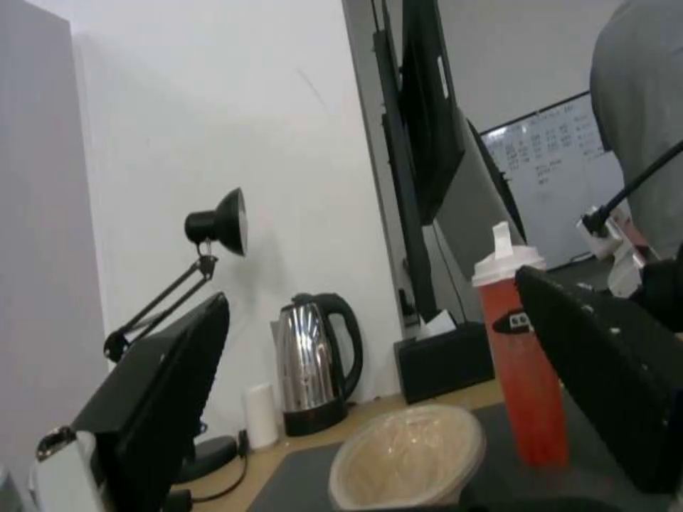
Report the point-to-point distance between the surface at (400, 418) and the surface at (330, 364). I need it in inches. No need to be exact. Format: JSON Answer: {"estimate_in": 15}
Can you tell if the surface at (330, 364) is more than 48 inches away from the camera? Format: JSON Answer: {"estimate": false}
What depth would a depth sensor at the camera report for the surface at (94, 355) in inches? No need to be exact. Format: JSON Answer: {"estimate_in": 39}
